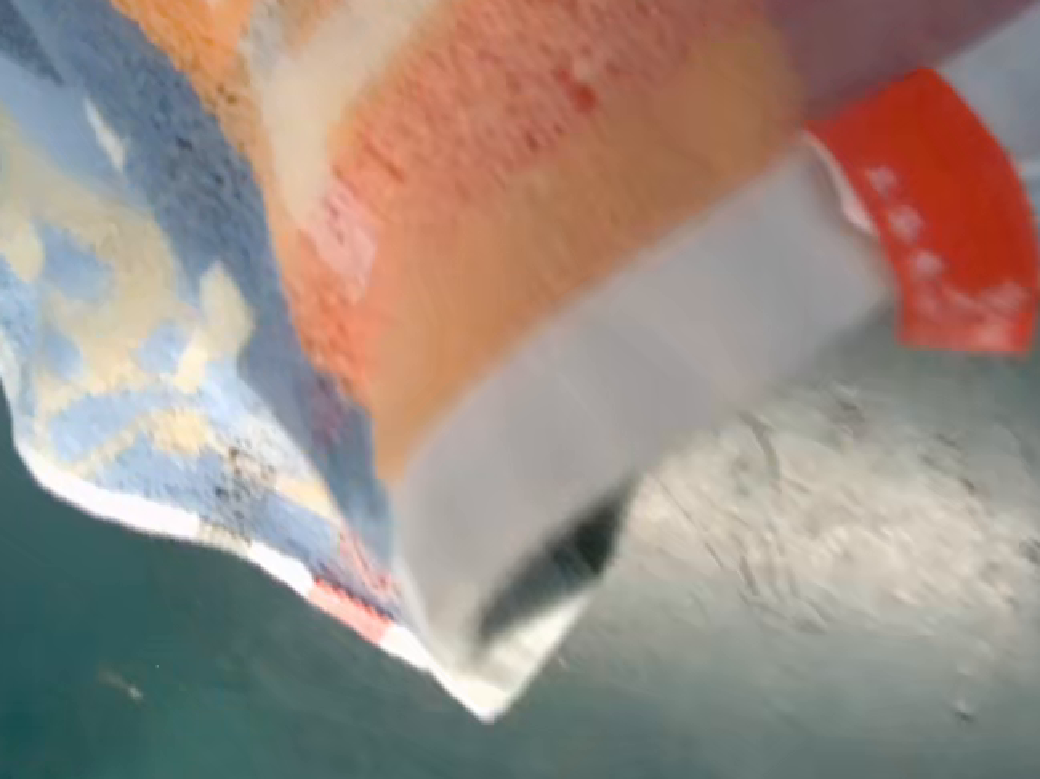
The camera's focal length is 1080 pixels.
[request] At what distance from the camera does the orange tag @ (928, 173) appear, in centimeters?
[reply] 9.4 centimeters
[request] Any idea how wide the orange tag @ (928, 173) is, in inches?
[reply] 0.5 inches
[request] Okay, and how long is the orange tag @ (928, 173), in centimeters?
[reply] 2.4 centimeters
